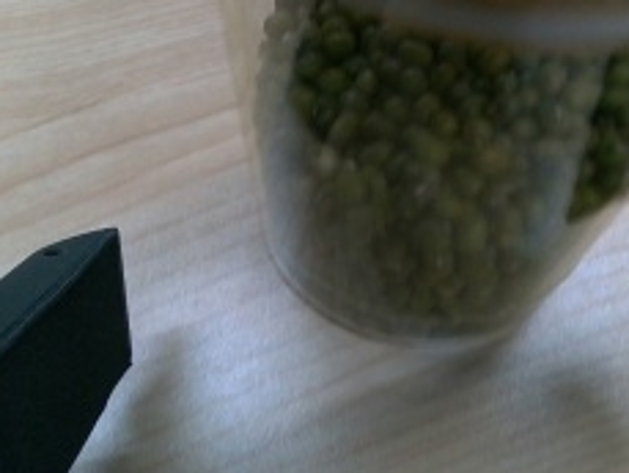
What's the distance to point (108, 100) from the camera position (centimetres)? No need to be exact. Just the number. Answer: 14
Which is more close to camera, point (498, 471) or point (144, 158)? Answer: point (498, 471)
Based on this photo, what's the distance between point (144, 158) and point (498, 471) (centimetres)? No need to be exact. Just the number. Answer: 9
Based on this photo, what's the distance between point (1, 149) and point (443, 427) (centimetres)? No need to be exact. Just the number. Answer: 11
From where this photo was taken, how far away is point (443, 427) (centimetres)? No need to be exact. Just the number. Answer: 10
Measured from the camera, is point (1, 149) farther than point (270, 444)? Answer: Yes
Measure the straight-line distance from point (270, 444) to point (108, 100). Report lengths in centimetres. No need to be exact. Just the number. Answer: 9
From where this photo was taken, how far away is point (476, 325) (centimetres)? No need to be exact. Just the number. Answer: 11
